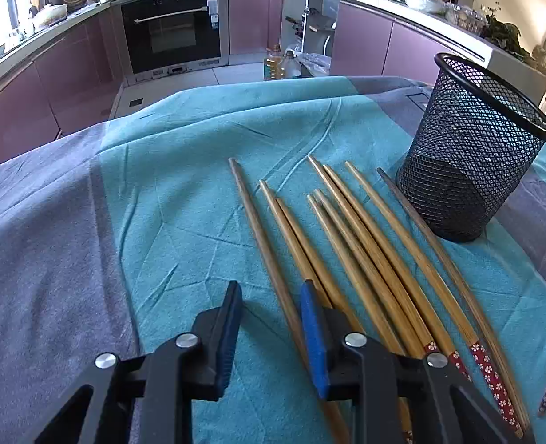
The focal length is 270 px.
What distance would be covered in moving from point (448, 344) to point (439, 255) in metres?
0.057

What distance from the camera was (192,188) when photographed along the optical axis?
165 millimetres

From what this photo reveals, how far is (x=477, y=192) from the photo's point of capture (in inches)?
5.02

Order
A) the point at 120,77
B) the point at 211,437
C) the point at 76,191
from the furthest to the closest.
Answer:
the point at 120,77
the point at 76,191
the point at 211,437

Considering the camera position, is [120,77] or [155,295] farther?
[120,77]

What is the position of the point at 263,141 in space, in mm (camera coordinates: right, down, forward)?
(-7, -59, 195)

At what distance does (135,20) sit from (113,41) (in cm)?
23.8

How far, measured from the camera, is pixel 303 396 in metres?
0.098

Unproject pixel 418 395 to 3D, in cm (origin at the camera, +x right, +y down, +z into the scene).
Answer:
(4.3, 5.1, 5.9)

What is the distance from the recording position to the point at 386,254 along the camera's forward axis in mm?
144

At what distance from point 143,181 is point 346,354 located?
0.505 feet

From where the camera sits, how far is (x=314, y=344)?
0.271ft

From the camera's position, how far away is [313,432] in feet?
0.289

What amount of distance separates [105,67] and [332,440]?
83.65 inches

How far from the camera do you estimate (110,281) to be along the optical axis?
0.123 meters

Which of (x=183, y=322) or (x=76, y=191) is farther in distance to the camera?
(x=76, y=191)

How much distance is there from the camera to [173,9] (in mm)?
1524
